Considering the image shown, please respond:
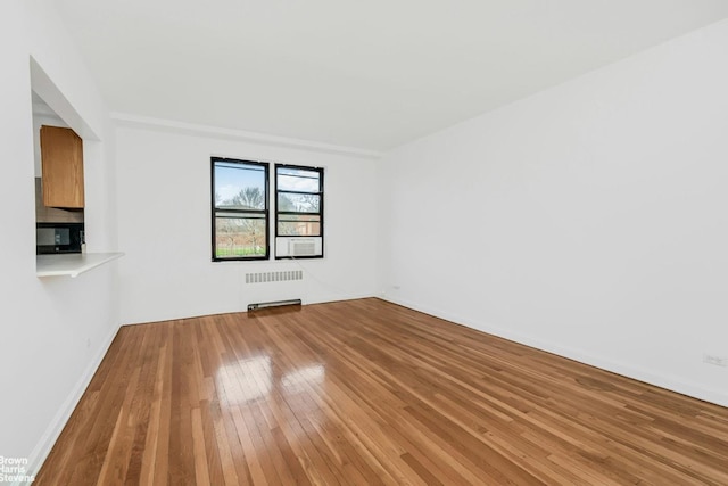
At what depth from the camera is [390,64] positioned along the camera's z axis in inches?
121

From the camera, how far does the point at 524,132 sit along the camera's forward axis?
12.8 feet

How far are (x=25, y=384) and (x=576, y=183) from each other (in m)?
4.67

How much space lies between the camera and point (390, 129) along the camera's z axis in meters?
5.04

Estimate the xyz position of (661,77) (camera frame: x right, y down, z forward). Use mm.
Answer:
(2657, -1473, 2807)

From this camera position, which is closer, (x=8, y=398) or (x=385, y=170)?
(x=8, y=398)

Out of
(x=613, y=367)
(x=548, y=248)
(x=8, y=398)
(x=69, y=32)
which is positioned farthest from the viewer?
(x=548, y=248)

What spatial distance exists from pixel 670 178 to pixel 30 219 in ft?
15.4

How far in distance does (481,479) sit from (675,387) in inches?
90.1

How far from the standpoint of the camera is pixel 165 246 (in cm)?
489

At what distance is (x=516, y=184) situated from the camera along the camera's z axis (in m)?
4.01

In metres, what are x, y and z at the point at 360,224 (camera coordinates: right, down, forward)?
(-0.08, -0.39, 6.70)

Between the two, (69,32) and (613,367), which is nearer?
(69,32)

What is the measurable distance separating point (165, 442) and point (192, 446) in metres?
0.21

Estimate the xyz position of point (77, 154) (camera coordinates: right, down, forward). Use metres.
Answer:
(-3.00, -0.93, 3.29)

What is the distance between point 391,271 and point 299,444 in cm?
451

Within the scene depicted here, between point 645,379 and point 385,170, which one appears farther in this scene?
point 385,170

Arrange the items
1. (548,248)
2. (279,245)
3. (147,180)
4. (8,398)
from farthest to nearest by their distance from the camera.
(279,245)
(147,180)
(548,248)
(8,398)

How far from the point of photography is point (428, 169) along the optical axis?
5438 mm

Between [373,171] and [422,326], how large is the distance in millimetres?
3598

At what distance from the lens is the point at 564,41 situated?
107 inches

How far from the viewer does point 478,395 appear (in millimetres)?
2652

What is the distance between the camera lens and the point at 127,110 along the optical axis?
165 inches
